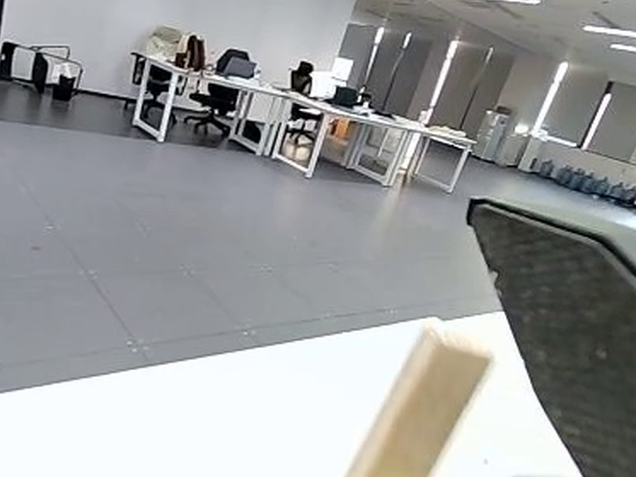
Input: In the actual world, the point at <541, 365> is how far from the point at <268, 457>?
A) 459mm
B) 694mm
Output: A
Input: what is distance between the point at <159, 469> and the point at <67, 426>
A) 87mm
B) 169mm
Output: A
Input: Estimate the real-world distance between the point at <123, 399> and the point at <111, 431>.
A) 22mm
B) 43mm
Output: B
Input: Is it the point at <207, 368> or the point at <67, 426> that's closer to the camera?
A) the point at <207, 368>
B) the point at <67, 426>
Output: B
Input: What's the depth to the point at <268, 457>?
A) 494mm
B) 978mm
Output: A
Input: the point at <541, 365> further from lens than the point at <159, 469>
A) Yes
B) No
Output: B
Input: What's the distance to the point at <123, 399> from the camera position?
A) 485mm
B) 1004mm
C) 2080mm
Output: A
